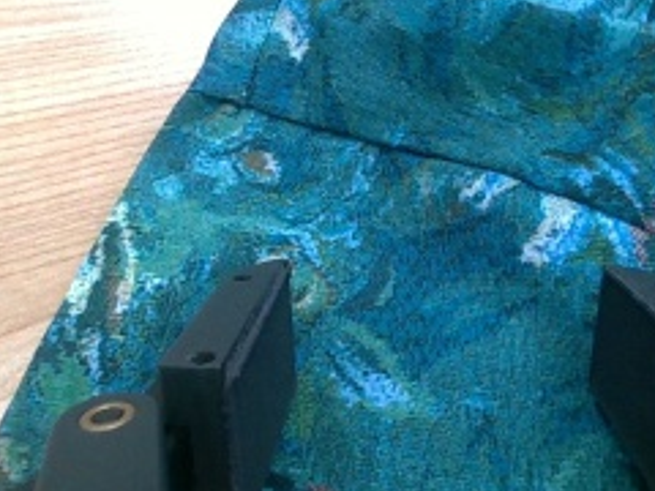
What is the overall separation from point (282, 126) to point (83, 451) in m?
0.080

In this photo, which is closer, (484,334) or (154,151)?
(484,334)

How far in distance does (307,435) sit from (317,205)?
0.043 metres

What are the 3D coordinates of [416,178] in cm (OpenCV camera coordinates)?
(1.8, -1.3, 11.5)

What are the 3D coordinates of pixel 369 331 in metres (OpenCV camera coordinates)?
(0.007, 0.014, 0.096)

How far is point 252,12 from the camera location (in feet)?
0.470

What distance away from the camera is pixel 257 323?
8.0cm

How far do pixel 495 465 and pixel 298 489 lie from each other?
0.029 m

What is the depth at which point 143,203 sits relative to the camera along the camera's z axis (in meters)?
0.109

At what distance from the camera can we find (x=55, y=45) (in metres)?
0.149

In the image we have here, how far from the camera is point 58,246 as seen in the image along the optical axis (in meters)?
0.121

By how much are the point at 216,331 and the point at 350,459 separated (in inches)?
1.13

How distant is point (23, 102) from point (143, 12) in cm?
3.8

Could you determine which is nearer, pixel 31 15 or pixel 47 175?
pixel 47 175

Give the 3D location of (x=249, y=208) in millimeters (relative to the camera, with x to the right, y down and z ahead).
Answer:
(-14, -7, 111)

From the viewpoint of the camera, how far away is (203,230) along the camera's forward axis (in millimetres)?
105

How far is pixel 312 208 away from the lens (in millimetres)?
111

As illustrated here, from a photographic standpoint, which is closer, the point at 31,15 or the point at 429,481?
the point at 429,481

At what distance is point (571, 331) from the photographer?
9.4 centimetres

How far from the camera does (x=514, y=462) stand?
0.277 ft

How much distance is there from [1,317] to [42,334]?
10mm

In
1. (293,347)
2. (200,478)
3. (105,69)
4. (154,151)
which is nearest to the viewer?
(200,478)

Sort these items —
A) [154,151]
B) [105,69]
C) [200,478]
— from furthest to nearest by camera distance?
1. [105,69]
2. [154,151]
3. [200,478]
